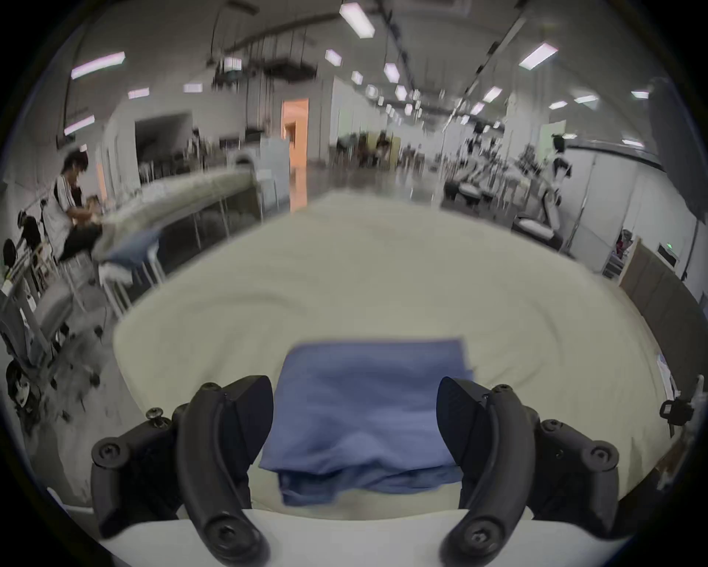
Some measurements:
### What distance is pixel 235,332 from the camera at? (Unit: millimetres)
293mm

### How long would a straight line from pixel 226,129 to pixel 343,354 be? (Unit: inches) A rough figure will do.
303in

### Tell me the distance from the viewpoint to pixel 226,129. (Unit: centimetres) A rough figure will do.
458cm

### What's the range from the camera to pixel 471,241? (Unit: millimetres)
664mm

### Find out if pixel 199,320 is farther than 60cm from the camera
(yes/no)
no

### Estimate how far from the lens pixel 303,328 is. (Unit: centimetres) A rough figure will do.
31cm

